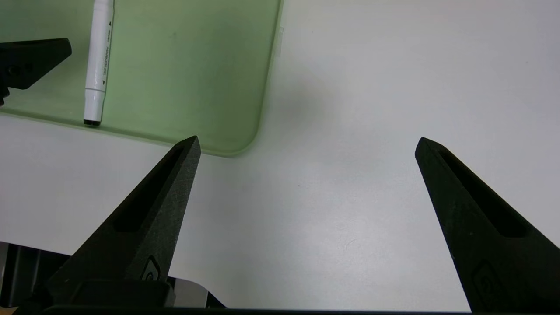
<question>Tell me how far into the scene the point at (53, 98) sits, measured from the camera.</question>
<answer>~30.6 cm.</answer>
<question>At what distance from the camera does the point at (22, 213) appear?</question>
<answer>~31.5 cm.</answer>
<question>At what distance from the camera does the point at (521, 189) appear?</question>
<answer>~28.6 cm.</answer>
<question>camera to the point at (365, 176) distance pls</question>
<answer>~29.4 cm.</answer>
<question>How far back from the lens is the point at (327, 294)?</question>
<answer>~30.1 cm.</answer>
